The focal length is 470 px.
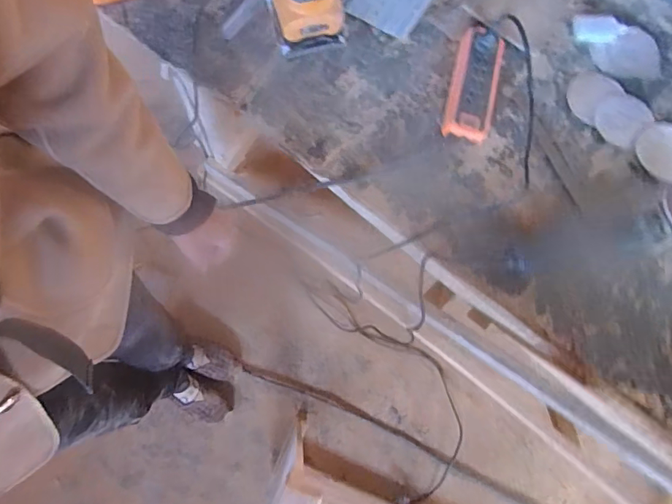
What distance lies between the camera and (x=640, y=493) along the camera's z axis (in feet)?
4.050

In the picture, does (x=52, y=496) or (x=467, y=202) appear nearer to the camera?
(x=467, y=202)

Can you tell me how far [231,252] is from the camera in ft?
4.292

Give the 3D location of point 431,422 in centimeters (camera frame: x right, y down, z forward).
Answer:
(25.0, 44.9, 126.0)

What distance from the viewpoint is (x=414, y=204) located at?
2.308 ft

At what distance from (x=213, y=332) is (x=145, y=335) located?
562mm

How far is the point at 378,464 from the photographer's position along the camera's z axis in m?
1.231

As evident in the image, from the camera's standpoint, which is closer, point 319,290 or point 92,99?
point 92,99

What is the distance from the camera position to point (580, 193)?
737mm

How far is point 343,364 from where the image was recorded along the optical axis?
4.121 ft

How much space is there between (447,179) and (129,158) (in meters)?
0.478

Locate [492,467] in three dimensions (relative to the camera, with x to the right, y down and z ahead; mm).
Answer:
(410, 567, 1264)

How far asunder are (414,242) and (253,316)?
71.9 cm

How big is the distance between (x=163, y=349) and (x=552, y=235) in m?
0.644

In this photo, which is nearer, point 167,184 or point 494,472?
point 167,184

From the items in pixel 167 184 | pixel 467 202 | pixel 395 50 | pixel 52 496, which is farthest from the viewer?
pixel 52 496

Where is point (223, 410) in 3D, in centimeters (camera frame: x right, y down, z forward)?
(-29.3, 41.2, 120.9)

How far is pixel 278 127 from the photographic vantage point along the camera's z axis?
0.731 meters

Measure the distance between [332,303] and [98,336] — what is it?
0.815 m

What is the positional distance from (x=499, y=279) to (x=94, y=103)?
55.2 centimetres

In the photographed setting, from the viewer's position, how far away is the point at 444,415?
1258 millimetres

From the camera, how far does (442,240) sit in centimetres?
68.8

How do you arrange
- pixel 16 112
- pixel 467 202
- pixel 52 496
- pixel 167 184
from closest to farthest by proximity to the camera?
pixel 16 112
pixel 167 184
pixel 467 202
pixel 52 496
